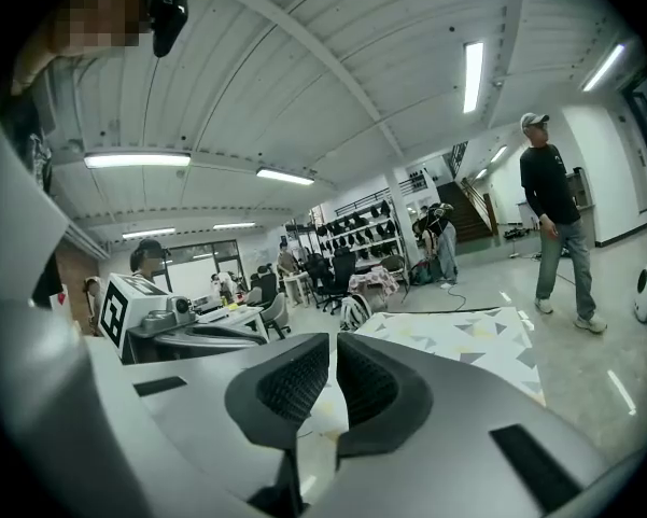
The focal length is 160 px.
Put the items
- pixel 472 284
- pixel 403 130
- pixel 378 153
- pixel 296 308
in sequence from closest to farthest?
1. pixel 472 284
2. pixel 403 130
3. pixel 378 153
4. pixel 296 308

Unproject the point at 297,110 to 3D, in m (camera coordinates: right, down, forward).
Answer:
(-0.365, -1.946, 1.689)

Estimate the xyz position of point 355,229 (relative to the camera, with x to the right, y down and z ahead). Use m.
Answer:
(0.755, -0.683, 3.745)

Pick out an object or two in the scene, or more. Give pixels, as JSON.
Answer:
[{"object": "tablecloth", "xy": [322, 416]}]

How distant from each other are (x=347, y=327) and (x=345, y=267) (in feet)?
4.201

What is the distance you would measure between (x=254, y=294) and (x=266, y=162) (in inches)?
100.78

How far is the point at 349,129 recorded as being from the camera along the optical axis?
7.471ft

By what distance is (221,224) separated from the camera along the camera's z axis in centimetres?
431.4

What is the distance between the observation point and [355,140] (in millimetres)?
2612

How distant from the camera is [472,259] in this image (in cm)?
277.2

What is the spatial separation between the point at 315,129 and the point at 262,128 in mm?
825

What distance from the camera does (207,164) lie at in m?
1.900

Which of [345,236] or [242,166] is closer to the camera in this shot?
[242,166]

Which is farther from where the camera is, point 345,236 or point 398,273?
point 345,236

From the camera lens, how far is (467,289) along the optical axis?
2.008 metres

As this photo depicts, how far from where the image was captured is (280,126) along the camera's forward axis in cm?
191.9

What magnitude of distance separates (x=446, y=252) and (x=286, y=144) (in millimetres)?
3203

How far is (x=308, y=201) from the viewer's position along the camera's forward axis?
5385 mm
